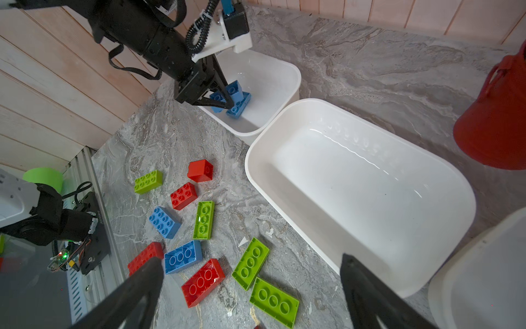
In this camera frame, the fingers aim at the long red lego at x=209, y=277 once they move down.
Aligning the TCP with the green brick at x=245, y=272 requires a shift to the left.
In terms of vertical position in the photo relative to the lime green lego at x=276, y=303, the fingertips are further up.
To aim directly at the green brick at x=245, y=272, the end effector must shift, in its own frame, down.
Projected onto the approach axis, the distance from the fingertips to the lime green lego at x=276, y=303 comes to 0.083 m.
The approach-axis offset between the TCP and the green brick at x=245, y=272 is 0.119 m.
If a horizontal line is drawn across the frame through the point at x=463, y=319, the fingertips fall above it.
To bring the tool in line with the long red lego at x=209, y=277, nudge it left.
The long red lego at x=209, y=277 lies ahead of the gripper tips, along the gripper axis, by 0.123 m.
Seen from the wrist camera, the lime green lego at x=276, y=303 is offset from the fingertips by 0.031 m right.
